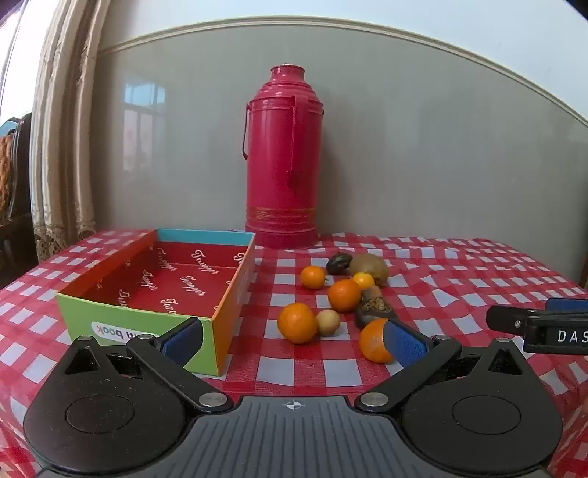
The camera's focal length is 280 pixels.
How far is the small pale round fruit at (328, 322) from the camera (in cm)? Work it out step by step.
Actual size ≈ 2.6 cm
Opposite edges: (326, 309), (331, 335)
Apparent size = √((331 - 326)² + (335 - 309)²) = 26 px
Distance from the camera = focal length × actual size / apparent size = 280 × 2.6 / 26 = 28.0 cm
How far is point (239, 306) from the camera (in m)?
0.282
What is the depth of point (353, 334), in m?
0.271
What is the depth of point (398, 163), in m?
0.611
